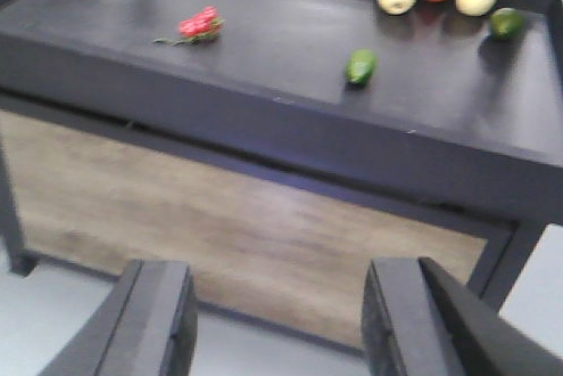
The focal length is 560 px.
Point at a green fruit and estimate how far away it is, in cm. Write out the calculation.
Position in the image: (506, 21)
Edge pixels: (506, 8), (506, 39)
Span in the image = 39 − 8 = 31 px
Real span ≈ 6.7 cm
Distance = focal length × real span ÷ span in the image = 560 × 6.7 ÷ 31 = 121.0 cm
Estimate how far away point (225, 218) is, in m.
1.08
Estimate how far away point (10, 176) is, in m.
1.18
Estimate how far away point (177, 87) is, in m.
0.84
